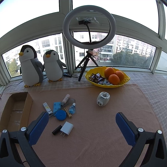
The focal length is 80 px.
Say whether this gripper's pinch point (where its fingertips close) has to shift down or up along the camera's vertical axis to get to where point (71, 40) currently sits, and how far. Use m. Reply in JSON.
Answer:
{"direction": "up", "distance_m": 0.268}

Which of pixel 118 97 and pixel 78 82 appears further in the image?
pixel 78 82

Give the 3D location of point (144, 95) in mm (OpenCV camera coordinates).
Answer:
(413, 69, 420)

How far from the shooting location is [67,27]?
29.7cm

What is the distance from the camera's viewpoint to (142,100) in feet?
1.26

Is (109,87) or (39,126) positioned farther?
(109,87)

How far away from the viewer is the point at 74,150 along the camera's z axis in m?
0.21

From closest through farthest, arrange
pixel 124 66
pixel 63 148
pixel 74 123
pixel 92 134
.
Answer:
pixel 63 148 → pixel 92 134 → pixel 74 123 → pixel 124 66

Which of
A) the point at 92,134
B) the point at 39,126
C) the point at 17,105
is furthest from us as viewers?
the point at 17,105

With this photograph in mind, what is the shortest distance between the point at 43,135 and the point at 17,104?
0.923 feet

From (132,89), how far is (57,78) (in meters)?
0.52

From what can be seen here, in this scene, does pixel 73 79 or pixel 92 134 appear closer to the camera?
pixel 92 134

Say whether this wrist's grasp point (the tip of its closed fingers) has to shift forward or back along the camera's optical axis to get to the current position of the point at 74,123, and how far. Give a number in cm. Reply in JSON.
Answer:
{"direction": "forward", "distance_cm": 17.9}

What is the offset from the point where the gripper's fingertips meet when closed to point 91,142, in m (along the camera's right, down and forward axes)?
(0.033, 0.178, 0.114)

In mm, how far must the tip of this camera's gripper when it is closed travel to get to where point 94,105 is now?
268

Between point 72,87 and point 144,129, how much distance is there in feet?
1.55

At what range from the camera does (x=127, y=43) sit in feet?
1.72

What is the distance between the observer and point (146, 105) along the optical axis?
35.6cm

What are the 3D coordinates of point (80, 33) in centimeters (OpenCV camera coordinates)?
(-2.2, -33.9, 46.2)

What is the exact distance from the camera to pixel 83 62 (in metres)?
0.50

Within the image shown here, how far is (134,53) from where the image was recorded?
1.901 ft

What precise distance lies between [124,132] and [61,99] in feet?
1.23

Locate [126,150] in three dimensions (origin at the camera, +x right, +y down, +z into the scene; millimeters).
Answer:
(175, 260, 193)

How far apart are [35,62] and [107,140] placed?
59.1cm

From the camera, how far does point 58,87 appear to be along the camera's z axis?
49.3cm

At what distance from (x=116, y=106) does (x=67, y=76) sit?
393mm

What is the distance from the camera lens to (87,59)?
484 millimetres
